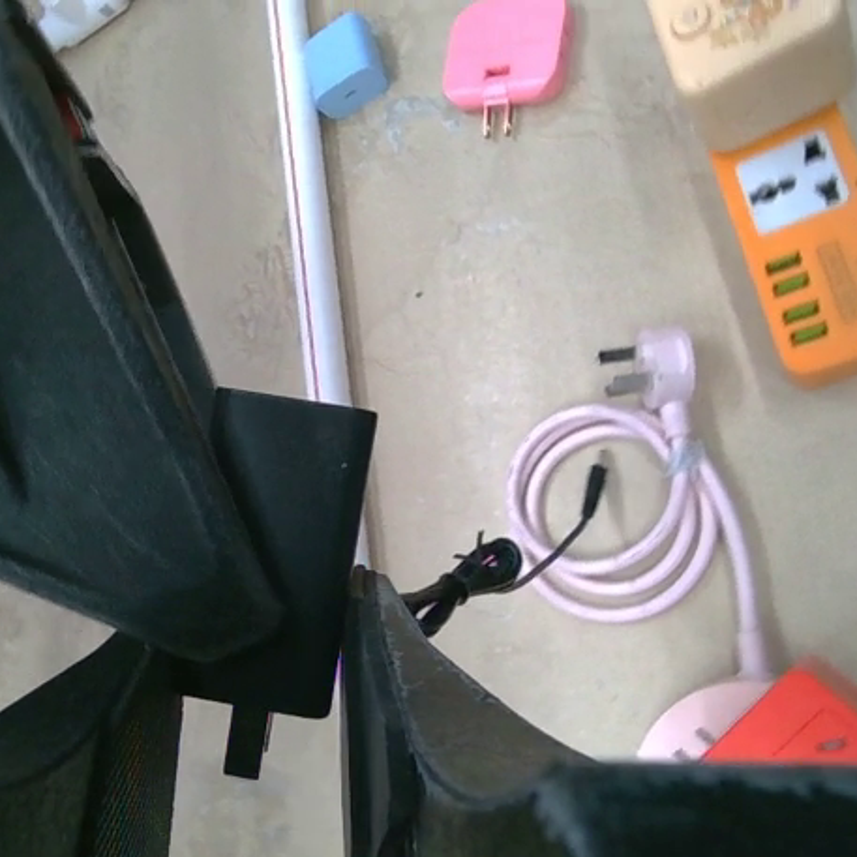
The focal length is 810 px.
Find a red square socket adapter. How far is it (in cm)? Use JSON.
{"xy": [503, 70], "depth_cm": 42.7}
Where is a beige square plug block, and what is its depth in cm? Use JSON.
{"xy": [756, 51], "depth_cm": 28.5}
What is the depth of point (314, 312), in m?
0.467
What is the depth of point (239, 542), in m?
0.105
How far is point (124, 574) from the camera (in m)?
0.103
